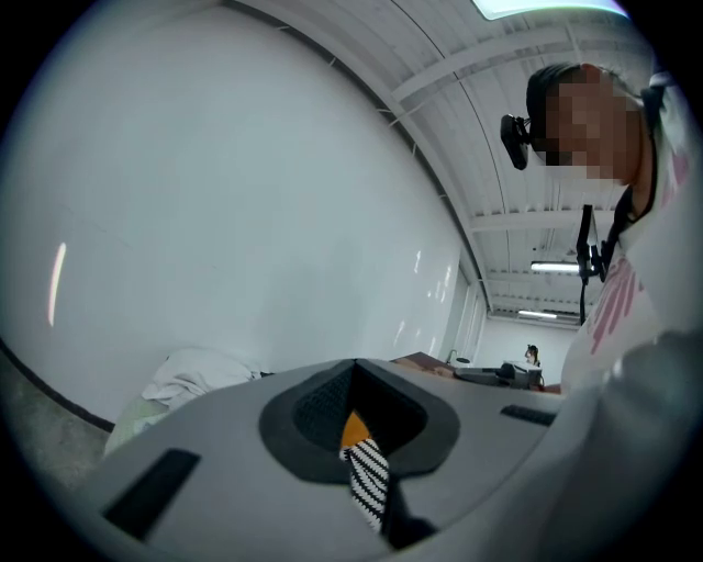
(1) the depth at pixel <473, 255>, in centimeters? Format: JSON
Solution: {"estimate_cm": 255.3}
(2) the depth at pixel <247, 369>, in centimeters? Format: JSON
Solution: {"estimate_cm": 51.0}
(3) the depth at pixel <335, 175>, in centimeters? Format: JSON
Solution: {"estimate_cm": 81.6}
(4) the depth at pixel <365, 270>, in centimeters? Format: JSON
Solution: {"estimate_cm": 97.2}
(5) the depth at pixel <399, 282>, in centimeters? Format: JSON
Solution: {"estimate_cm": 119.4}
(6) the depth at pixel <399, 208>, in centimeters? Format: JSON
Solution: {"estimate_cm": 117.7}
(7) Find the distance between pixel <365, 270> and pixel <247, 369>. Give it in centimeters. Format: JSON
Solution: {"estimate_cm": 76.0}
